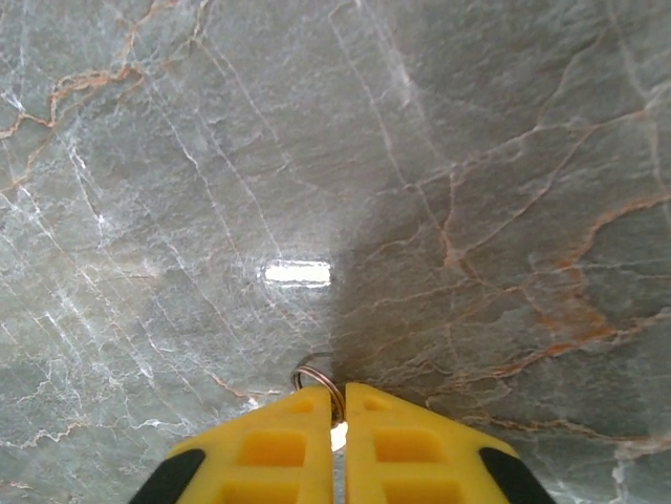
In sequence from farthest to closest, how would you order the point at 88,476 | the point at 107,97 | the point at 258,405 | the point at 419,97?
the point at 88,476, the point at 258,405, the point at 107,97, the point at 419,97

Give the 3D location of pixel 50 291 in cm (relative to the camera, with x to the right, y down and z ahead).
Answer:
(-8.4, 1.2, 11.8)

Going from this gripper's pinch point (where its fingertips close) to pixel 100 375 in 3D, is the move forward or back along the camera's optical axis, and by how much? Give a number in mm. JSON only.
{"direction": "forward", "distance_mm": 33}

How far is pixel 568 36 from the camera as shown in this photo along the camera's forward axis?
0.176 ft

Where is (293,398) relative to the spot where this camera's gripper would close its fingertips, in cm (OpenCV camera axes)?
(-1.0, -0.5, -1.1)

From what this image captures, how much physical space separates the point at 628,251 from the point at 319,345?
6.0cm

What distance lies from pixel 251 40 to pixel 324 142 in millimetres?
21

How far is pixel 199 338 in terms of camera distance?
103 mm

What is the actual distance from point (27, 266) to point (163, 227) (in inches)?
2.24

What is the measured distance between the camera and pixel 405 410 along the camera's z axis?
0.076 m

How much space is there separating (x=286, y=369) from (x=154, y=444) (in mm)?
69

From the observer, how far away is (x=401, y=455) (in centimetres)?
7.3

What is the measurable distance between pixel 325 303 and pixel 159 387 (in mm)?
66

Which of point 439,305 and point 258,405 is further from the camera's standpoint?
point 258,405

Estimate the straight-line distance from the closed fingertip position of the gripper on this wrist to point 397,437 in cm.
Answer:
2.4

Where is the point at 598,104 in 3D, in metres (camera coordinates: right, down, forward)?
(0.035, -0.020, 0.055)

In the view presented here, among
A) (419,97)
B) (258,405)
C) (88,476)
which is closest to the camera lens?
(419,97)

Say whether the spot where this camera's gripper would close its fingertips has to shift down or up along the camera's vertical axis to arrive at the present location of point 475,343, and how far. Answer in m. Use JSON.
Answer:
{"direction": "up", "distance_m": 0.017}

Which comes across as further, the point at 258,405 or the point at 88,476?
the point at 88,476

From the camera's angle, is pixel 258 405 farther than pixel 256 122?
Yes

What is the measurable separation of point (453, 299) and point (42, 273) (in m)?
0.114

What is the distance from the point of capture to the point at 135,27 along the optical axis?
0.075m

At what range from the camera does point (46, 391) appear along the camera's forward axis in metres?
0.143

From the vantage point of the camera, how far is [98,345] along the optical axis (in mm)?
121

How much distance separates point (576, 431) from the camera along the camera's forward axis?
0.076m

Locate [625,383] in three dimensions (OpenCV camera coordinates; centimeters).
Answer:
(4.9, 2.3, 6.9)

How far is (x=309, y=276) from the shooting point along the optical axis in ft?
0.274
